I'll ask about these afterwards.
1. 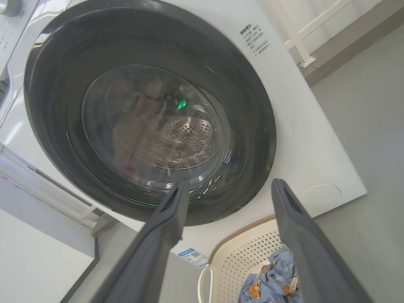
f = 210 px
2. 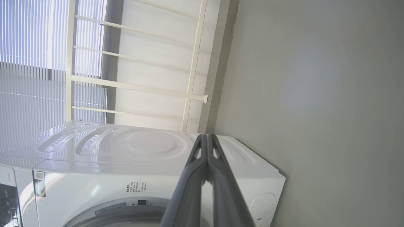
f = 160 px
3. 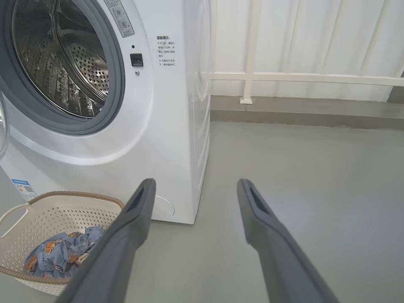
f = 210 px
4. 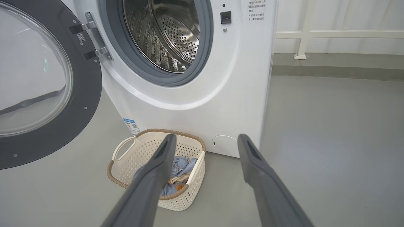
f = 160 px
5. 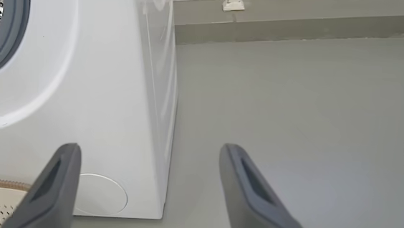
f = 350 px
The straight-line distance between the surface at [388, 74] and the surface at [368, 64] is 58 millimetres.
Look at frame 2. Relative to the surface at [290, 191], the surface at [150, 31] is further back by 522 millimetres.
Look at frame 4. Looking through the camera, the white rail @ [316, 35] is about 853 millimetres away.
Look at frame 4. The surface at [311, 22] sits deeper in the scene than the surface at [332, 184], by 398 millimetres.
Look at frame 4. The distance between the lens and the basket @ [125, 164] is 507 millimetres.
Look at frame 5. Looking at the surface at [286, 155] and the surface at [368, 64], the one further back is the surface at [368, 64].
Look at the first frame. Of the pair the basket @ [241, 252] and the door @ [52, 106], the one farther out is the basket.
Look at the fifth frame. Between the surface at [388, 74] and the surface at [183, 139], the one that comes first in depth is the surface at [183, 139].
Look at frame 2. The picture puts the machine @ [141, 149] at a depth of 487 millimetres.
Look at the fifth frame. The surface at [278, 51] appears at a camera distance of 1080 millimetres.
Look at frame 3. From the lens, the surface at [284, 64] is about 1060 millimetres away.
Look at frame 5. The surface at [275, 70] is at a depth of 987 millimetres.
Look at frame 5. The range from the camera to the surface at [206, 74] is 971 millimetres.
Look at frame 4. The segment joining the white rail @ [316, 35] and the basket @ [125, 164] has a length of 1124 millimetres.
